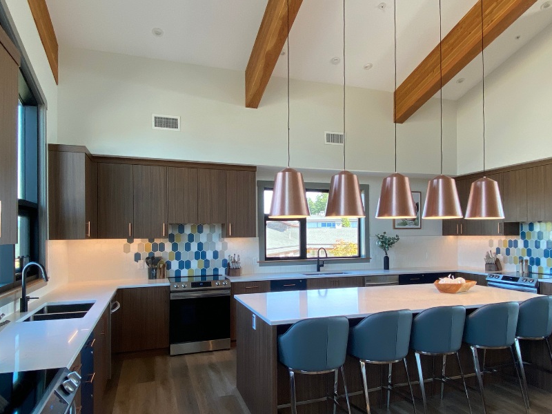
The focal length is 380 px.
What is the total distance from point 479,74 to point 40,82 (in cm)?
583

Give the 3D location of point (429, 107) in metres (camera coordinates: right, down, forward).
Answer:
(2.52, -1.63, 6.27)

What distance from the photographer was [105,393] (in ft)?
11.4

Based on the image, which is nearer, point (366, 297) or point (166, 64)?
point (366, 297)

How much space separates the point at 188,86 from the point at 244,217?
6.13 feet

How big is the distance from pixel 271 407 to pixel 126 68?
4.18 meters

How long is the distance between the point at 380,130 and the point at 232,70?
8.01 ft

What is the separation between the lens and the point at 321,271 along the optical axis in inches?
230

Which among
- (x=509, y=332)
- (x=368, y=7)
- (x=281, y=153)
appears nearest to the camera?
(x=509, y=332)

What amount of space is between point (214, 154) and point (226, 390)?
9.38 ft

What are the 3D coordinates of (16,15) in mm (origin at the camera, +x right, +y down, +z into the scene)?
(-1842, -1361, 2753)

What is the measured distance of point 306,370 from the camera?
8.38ft

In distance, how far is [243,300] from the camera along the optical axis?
3.33m

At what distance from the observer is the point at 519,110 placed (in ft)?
17.8

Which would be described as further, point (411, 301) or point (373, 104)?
point (373, 104)

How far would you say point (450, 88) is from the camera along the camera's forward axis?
609 centimetres

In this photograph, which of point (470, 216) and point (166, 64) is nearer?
point (470, 216)

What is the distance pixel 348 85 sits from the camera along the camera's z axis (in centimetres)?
582

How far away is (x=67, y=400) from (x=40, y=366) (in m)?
0.29

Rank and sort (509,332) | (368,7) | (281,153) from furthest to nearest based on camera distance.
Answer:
(281,153) > (368,7) > (509,332)

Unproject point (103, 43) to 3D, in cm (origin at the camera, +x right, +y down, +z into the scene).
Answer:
(-203, -194, 457)

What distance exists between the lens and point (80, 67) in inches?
181

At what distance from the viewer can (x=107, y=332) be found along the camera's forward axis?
3.57 m
